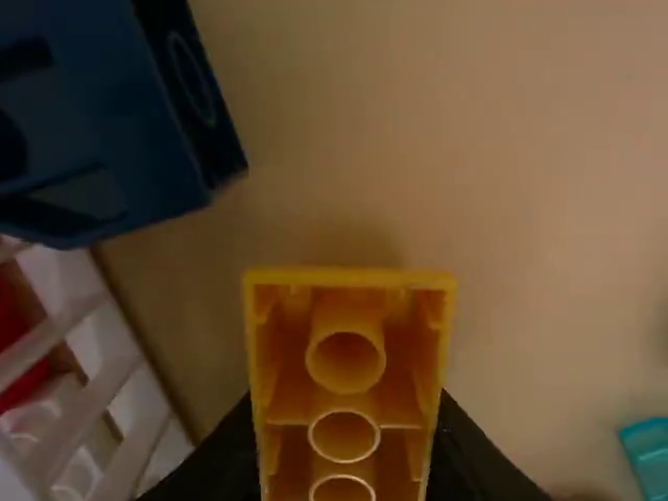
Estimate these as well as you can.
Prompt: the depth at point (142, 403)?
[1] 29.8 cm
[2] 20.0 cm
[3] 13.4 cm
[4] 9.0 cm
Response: [4] 9.0 cm

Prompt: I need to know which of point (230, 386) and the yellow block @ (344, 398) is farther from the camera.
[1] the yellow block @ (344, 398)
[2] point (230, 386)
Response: [2] point (230, 386)

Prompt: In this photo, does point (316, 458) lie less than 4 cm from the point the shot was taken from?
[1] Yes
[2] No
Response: [2] No

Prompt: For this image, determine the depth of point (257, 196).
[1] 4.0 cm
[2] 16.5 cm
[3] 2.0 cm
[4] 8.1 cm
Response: [4] 8.1 cm

